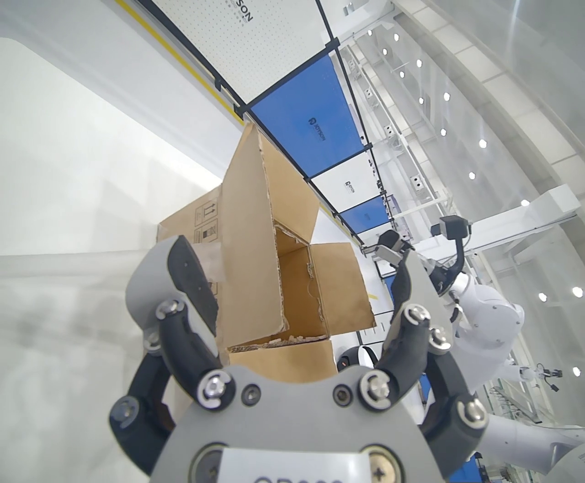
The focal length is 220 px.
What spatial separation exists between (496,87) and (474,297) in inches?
266.81

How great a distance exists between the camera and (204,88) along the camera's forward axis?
1.887 metres

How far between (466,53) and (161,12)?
6.497 meters

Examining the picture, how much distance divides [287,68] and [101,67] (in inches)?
60.12

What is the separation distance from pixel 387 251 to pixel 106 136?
0.543 metres

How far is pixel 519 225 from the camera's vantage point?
4862mm

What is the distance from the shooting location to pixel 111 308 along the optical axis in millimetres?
286

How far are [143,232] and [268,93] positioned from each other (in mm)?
2384

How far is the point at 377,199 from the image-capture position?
4304 mm

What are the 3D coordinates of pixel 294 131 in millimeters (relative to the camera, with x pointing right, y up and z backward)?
(-53, 1356, -2669)

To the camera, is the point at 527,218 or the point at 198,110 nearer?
the point at 198,110

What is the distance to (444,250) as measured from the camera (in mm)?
5730

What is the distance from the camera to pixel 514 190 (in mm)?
5060

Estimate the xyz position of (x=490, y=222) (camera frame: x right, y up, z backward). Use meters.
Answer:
(4.711, 0.455, -5.184)

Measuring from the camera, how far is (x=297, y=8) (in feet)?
5.316

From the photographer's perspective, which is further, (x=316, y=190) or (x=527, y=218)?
(x=527, y=218)

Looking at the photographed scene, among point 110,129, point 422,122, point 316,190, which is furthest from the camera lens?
point 422,122

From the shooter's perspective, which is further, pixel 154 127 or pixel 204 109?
pixel 204 109

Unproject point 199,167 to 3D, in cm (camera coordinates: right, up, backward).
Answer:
(-25.3, 18.9, -54.7)

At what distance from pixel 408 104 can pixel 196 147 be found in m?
7.148

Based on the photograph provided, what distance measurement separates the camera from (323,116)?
8.390 ft

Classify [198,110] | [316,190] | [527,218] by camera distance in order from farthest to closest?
[527,218] → [316,190] → [198,110]

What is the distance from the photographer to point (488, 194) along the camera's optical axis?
5735 mm
